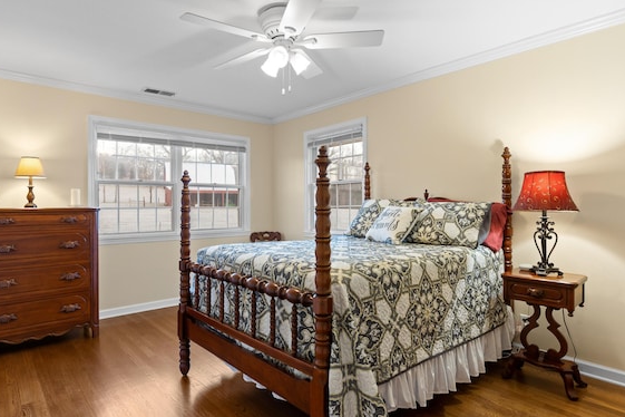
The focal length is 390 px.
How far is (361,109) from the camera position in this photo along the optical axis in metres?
4.31

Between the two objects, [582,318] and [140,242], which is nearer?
[582,318]

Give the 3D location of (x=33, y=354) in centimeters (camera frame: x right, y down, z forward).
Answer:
(-225, 118, 310)

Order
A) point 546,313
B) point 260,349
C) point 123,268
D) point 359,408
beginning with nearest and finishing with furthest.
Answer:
point 359,408
point 260,349
point 546,313
point 123,268

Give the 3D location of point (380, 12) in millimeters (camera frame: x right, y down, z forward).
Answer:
(436, -1258, 2513)

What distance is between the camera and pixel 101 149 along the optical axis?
163 inches

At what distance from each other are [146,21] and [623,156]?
3279 mm

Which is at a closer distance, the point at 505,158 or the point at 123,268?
the point at 505,158

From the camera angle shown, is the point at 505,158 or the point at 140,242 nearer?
the point at 505,158

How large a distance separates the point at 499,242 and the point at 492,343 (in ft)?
2.38

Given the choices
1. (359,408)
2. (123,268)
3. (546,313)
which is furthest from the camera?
(123,268)

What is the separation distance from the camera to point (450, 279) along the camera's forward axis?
2.39 metres

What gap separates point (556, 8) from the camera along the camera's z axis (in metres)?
2.50

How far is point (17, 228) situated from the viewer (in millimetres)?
3134

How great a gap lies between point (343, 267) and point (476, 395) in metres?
1.37

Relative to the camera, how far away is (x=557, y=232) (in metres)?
2.86

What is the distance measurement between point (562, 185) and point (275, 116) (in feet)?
12.1

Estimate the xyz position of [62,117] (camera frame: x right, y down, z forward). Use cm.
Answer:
(-247, -90, 380)

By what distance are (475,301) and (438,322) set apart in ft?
1.49

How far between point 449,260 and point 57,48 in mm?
3284

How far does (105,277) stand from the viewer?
13.3ft

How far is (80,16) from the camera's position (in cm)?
248

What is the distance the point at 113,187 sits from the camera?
424 cm
